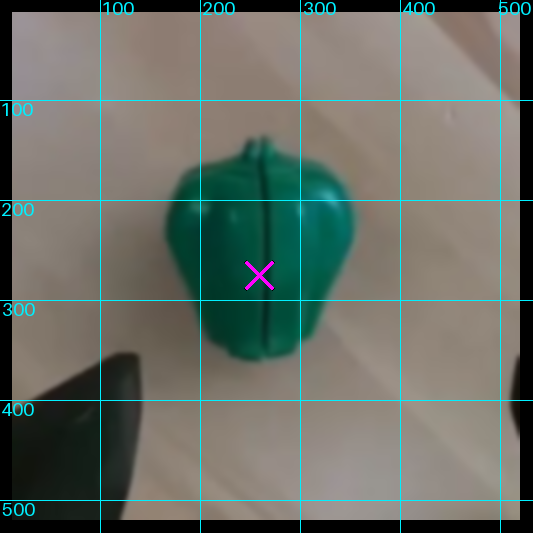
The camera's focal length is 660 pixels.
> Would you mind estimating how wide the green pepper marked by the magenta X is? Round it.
Approximately 2 in
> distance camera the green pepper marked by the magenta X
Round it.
Approximately 6 in
